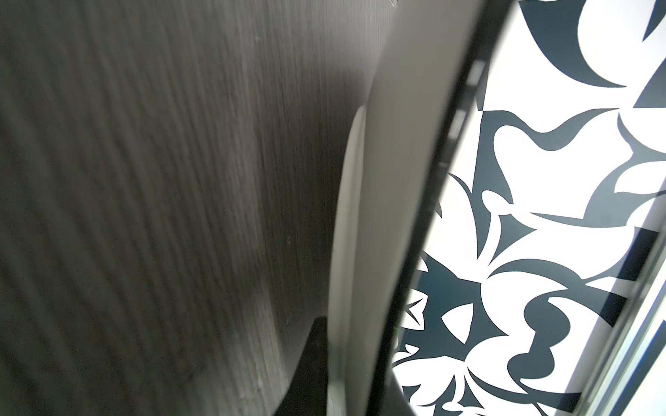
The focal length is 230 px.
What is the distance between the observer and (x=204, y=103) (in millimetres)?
67

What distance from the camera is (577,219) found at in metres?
0.40

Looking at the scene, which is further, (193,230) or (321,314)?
(321,314)

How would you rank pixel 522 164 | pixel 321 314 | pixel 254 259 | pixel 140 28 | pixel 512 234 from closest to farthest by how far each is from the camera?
pixel 140 28, pixel 254 259, pixel 321 314, pixel 522 164, pixel 512 234

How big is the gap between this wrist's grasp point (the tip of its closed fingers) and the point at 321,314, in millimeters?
72

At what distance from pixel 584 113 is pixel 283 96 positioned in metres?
0.47

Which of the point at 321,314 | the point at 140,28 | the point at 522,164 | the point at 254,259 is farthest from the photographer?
the point at 522,164

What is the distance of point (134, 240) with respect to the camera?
0.182 ft

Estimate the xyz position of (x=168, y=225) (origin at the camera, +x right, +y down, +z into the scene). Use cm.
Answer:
(-4.6, 0.7, 6.2)

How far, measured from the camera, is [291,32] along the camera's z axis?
0.10 m

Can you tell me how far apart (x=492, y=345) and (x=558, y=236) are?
28.8 centimetres

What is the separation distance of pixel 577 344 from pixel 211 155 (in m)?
0.71

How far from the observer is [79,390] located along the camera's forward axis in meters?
0.05

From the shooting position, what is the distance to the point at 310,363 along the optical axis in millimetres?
67

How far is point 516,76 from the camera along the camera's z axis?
1.202 ft

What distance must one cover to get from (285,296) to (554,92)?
0.47m

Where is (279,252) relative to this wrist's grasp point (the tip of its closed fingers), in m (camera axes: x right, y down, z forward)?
(-0.028, -0.028, 0.014)

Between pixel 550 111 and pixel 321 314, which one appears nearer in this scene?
pixel 321 314

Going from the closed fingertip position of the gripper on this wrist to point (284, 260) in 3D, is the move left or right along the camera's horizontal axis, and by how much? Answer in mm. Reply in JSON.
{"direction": "left", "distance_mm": 27}

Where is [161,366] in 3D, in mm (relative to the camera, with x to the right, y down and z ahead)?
(-51, 44, 65)

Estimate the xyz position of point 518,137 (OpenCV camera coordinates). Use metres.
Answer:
(0.298, -0.097, 0.391)

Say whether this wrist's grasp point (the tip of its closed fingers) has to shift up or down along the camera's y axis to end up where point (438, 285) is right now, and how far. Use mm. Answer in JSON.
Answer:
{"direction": "down", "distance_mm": 136}

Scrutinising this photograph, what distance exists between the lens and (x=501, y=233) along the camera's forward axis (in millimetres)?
454

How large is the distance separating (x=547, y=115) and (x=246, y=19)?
1.529 ft

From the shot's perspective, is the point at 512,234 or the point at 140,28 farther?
the point at 512,234

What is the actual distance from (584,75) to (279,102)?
46.7cm

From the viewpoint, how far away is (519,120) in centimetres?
38.3
